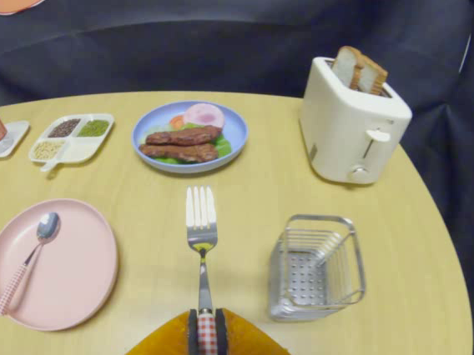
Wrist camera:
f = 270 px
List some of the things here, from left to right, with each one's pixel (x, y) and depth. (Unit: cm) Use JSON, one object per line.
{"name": "white divided dish", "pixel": [73, 149], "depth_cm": 45.6}
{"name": "grilled meat", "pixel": [190, 137], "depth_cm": 42.9}
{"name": "grilled meat", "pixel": [203, 152], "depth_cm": 41.2}
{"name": "blue plate", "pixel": [235, 130], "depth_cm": 48.5}
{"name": "white toaster", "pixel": [350, 135], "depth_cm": 33.0}

